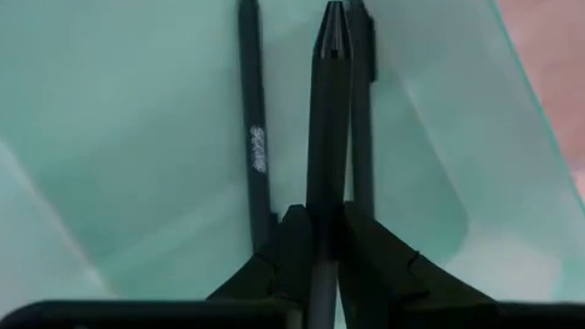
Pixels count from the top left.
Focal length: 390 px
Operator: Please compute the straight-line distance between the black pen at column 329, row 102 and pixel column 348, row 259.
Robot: 1.5 in
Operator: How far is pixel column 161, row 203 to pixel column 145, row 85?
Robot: 2.0 in
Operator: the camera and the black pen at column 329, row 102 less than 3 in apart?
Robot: nope
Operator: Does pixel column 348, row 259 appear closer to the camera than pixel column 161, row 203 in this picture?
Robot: yep
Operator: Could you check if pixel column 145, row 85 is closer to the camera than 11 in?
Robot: yep
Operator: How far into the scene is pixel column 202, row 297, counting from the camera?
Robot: 7.0 in
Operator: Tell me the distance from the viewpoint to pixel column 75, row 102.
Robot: 6.1 in
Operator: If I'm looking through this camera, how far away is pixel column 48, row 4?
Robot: 5.8 in
